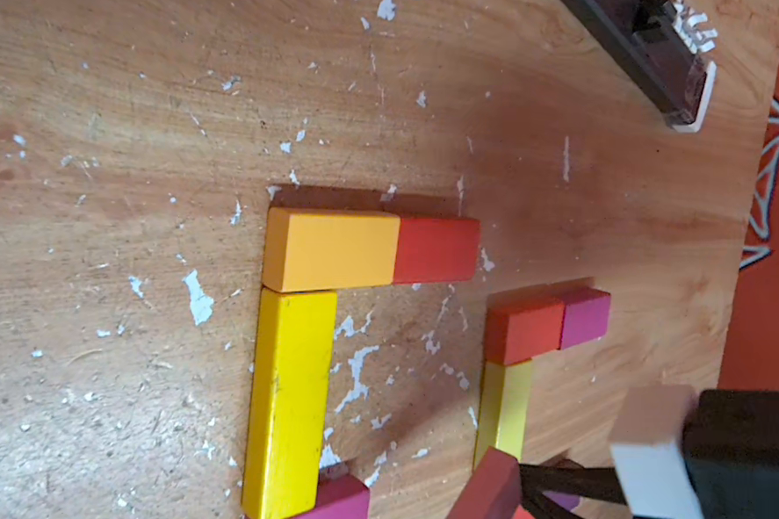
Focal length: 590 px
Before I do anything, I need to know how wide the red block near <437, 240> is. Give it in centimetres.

2.9 centimetres

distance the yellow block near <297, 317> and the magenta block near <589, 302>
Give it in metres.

0.237 metres

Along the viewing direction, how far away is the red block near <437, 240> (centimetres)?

27.6 centimetres

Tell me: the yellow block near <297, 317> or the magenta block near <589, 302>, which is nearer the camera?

The yellow block

